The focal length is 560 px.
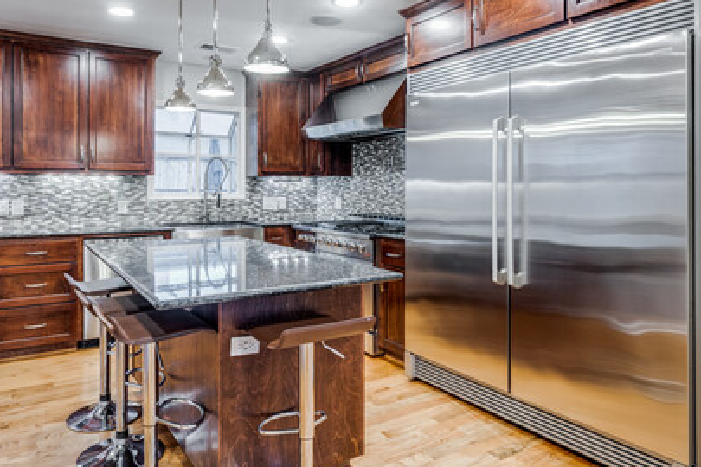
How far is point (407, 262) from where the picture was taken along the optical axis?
3.55m

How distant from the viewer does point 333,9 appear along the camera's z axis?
11.5 feet

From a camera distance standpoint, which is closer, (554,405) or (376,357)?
(554,405)

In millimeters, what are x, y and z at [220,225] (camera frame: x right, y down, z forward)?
(-1185, -82, 5025)

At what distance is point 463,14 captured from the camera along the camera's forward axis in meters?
3.08

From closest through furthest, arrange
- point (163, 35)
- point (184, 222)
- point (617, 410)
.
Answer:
1. point (617, 410)
2. point (163, 35)
3. point (184, 222)

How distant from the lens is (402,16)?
3.57 meters

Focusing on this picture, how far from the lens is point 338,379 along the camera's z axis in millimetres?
2464

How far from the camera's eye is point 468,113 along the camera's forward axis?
10.0ft

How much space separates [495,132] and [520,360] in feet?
3.80

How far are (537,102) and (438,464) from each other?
1.74 metres

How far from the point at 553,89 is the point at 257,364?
71.1 inches

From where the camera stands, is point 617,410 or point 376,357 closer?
point 617,410

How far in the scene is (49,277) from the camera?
13.5 ft

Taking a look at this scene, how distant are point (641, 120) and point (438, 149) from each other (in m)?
1.22

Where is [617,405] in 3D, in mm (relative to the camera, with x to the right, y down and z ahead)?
(1119, 715, 2448)

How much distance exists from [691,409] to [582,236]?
76cm

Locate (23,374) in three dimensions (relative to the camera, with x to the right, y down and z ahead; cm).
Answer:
(-220, 94, 376)

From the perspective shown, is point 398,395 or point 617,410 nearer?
point 617,410

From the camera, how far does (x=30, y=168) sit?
4.16 metres

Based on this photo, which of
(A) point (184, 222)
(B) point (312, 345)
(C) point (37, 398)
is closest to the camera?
(B) point (312, 345)

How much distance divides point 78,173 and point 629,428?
13.6ft

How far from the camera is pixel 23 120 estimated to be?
4115mm
